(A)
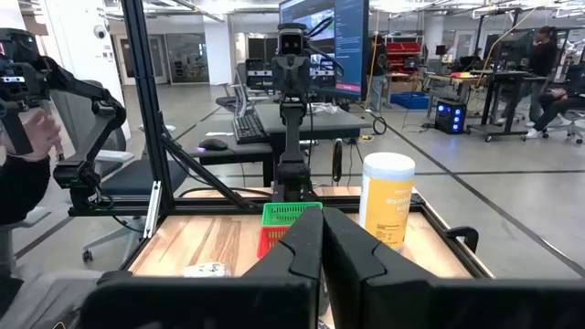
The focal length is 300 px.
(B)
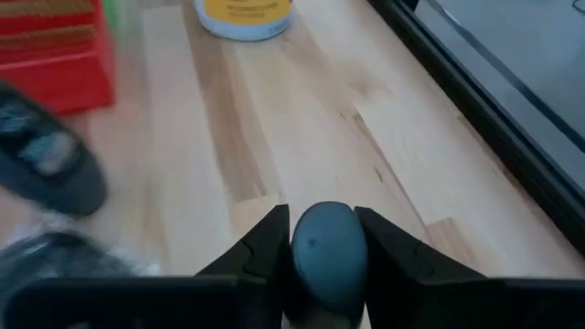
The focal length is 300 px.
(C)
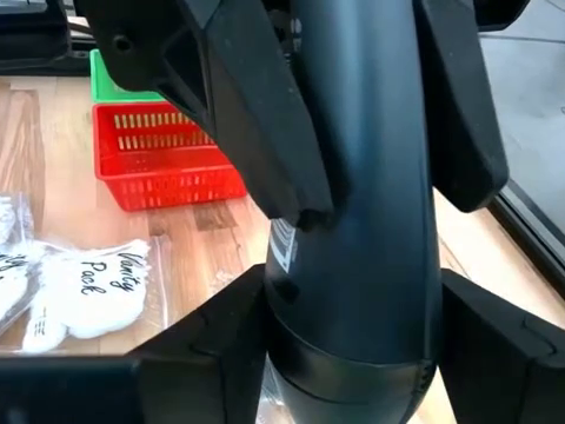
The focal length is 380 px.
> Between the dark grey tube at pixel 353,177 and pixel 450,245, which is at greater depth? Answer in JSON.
{"result": "pixel 450,245"}
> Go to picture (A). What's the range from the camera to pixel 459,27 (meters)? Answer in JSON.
{"result_m": 4.99}
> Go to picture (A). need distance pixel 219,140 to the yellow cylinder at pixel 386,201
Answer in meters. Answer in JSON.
{"result_m": 0.88}
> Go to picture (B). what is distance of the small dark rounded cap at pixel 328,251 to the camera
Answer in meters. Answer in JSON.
{"result_m": 0.07}
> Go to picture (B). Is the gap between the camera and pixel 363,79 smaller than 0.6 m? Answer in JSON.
{"result": true}
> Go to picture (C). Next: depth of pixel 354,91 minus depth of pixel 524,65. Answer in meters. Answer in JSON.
{"result_m": -3.20}
